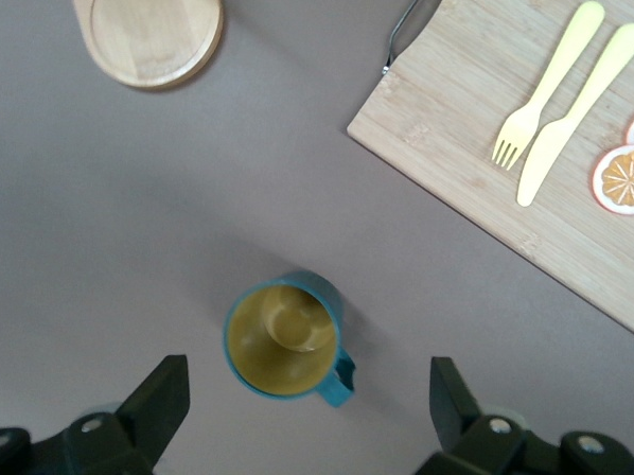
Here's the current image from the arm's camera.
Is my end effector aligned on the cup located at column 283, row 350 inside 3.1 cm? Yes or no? No
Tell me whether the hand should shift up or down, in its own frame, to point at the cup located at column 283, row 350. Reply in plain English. For pointing at the cup located at column 283, row 350, the required vertical shift in the end effector's frame is down.
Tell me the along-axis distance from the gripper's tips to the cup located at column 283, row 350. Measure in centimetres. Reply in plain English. Measured along the approach axis, the fingertips are short of the cup located at column 283, row 350 by 19.8 cm.
